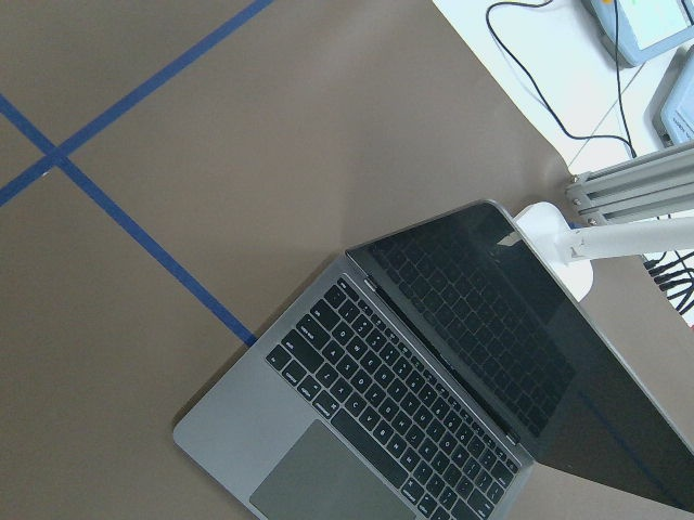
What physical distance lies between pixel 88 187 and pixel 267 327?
7.21 inches

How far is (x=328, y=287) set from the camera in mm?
462

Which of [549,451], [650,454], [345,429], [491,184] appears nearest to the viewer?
[650,454]

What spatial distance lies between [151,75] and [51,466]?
0.32m

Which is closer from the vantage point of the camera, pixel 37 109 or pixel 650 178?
pixel 37 109

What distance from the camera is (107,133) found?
1.345ft

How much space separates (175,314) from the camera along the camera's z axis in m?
0.41

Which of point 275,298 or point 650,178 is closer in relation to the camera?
point 275,298

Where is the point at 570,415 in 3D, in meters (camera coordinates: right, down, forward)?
(0.181, 0.124, 0.406)

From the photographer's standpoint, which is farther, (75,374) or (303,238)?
(303,238)

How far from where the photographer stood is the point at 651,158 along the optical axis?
0.51 meters

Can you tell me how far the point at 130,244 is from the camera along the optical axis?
406 mm

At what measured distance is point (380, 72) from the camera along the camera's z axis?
51.8 centimetres

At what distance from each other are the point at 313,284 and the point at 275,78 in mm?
197

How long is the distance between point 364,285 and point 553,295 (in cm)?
20.0

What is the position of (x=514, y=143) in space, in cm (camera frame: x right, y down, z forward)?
(19.1, -13.5, 57.5)

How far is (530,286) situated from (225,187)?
0.27 m

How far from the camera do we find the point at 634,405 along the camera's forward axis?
33.6cm

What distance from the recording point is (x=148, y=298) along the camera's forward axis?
0.41 meters

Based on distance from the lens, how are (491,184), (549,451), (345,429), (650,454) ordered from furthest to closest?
(491,184) > (549,451) > (345,429) > (650,454)

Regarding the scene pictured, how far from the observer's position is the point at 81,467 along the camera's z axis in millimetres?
373

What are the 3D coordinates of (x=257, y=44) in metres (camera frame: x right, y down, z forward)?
(-0.083, -0.203, 0.469)

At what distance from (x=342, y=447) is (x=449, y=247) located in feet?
0.70
